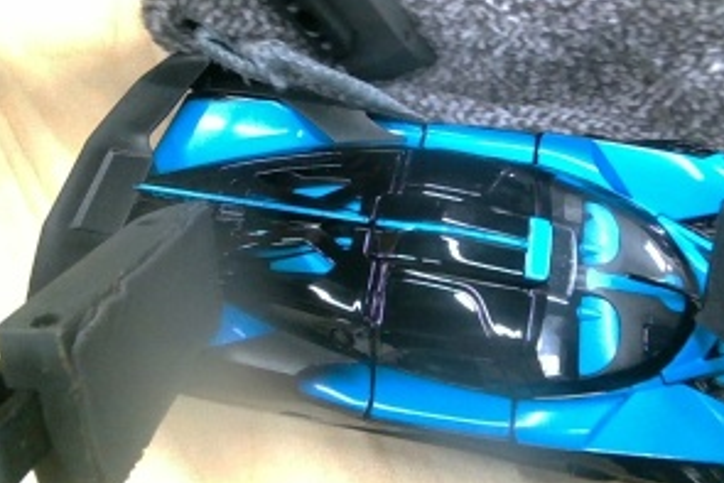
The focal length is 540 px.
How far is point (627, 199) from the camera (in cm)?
10.8
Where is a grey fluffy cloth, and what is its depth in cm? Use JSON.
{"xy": [604, 11], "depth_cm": 10.3}
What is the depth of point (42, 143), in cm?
14.7
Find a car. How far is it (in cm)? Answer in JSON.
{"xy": [462, 263], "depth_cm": 9.1}
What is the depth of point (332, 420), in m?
0.096
